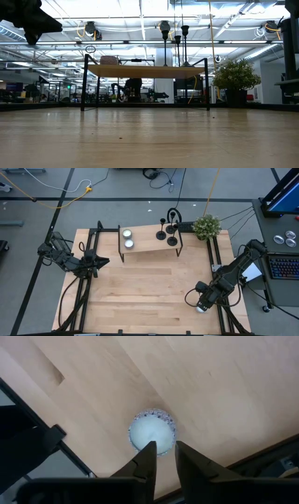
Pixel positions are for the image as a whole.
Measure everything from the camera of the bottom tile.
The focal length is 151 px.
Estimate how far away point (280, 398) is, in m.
0.17
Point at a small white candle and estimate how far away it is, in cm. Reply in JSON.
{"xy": [152, 433], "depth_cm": 18.7}
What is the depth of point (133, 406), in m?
0.21
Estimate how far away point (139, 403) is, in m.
0.21
